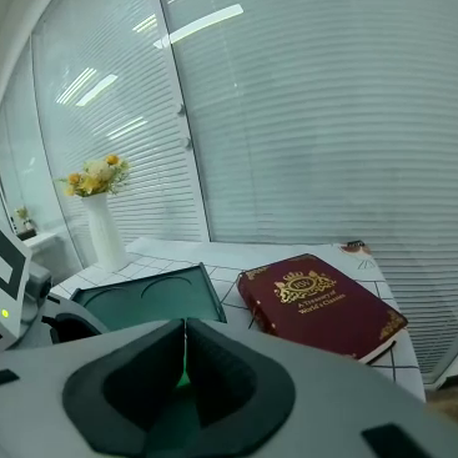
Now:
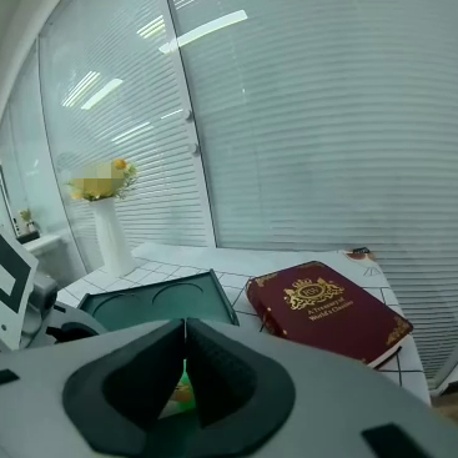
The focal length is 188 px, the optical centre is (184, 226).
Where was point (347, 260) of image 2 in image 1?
[341, 253]
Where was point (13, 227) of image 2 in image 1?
[10, 225]
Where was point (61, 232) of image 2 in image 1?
[58, 230]
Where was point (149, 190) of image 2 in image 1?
[143, 185]
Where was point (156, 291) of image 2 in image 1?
[146, 285]
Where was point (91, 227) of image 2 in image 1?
[85, 224]
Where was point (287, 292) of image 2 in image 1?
[278, 285]
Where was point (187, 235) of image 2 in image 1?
[181, 230]
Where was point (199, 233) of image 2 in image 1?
[193, 228]
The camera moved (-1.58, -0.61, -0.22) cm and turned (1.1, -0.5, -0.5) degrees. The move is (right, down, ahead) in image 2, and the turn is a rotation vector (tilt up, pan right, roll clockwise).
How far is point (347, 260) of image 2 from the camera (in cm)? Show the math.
Same point in image 1: (341, 253)
Lens distortion: too large to triangulate
Estimated depth ≈ 36.8 cm
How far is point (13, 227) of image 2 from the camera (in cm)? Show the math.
Same point in image 1: (10, 225)
Lens distortion: too large to triangulate
Estimated depth ≈ 260.0 cm
